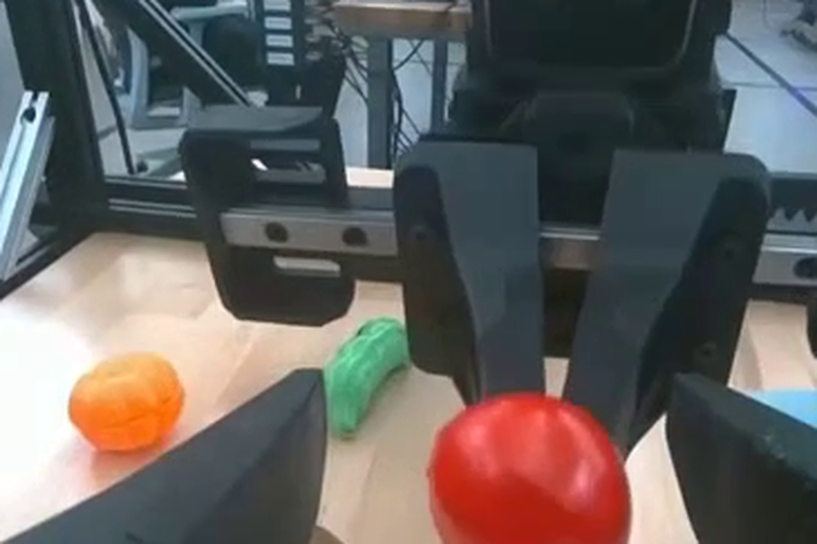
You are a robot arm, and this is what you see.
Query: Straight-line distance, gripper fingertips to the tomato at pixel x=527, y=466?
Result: 2.0 centimeters
